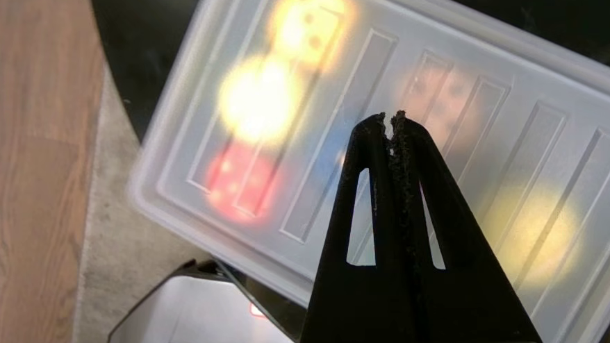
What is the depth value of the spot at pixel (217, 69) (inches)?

10.4 in.

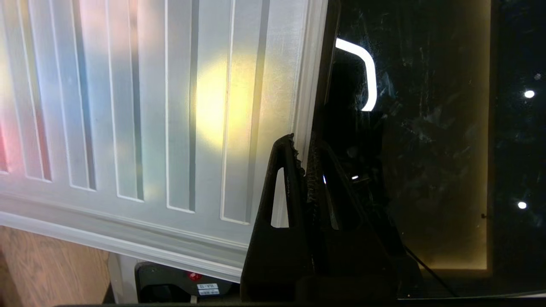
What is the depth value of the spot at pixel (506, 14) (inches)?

6.1 in.

